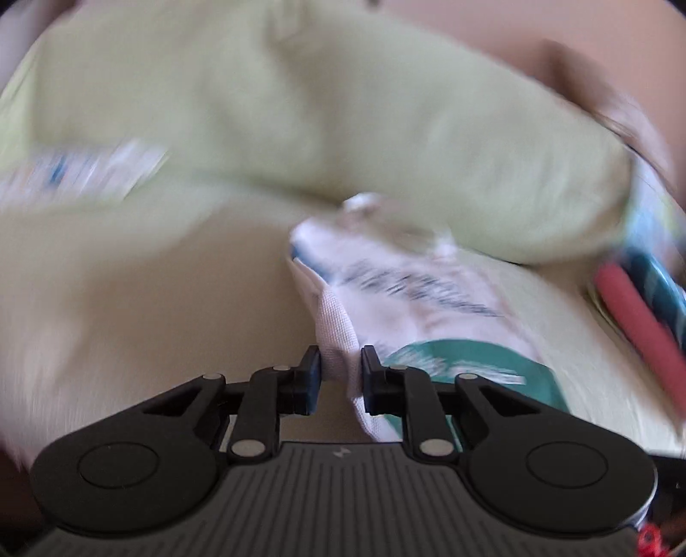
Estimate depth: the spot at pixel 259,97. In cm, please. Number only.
53.4
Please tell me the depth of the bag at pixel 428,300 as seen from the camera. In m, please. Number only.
0.373
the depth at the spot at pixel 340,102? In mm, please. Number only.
532
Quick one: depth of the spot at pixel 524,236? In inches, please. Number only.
24.8
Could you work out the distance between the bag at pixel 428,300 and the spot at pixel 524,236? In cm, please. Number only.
41.2
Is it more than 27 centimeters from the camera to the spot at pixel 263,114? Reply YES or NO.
YES
